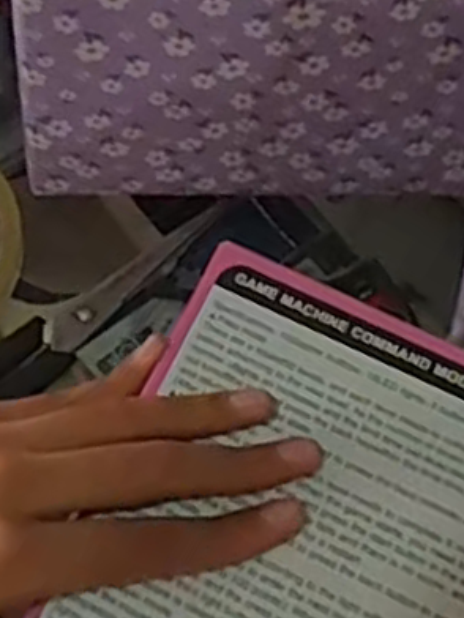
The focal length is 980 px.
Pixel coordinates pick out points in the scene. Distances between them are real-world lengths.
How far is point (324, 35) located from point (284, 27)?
0.043 ft

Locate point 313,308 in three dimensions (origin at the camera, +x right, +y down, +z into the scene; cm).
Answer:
(2.5, -0.1, 31.0)

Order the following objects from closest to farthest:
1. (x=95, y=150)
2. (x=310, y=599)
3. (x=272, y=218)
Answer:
(x=310, y=599), (x=95, y=150), (x=272, y=218)

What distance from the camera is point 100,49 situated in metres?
0.294

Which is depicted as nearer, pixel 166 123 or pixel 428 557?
pixel 428 557

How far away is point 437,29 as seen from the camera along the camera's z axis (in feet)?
0.972

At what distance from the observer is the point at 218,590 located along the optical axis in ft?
0.897

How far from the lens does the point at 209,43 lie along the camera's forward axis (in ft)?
0.962

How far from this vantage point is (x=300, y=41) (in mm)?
295

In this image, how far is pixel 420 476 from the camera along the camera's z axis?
29.3 cm

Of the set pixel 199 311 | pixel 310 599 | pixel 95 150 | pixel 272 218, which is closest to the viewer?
pixel 310 599

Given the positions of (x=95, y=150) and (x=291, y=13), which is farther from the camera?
(x=95, y=150)

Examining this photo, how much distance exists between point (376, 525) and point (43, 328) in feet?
0.458

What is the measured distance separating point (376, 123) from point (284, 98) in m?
0.039

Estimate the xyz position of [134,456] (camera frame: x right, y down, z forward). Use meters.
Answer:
(-0.026, 0.039, 0.264)

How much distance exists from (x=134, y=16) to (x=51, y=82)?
41 mm

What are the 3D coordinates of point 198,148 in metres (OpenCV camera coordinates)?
(-0.012, -0.057, 0.346)

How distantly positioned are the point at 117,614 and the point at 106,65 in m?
0.161

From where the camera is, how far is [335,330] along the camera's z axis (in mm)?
307

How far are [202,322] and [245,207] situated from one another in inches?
12.58

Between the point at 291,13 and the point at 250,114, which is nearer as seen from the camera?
the point at 291,13

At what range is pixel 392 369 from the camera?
30.5 cm

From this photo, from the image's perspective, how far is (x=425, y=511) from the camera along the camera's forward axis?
0.949ft
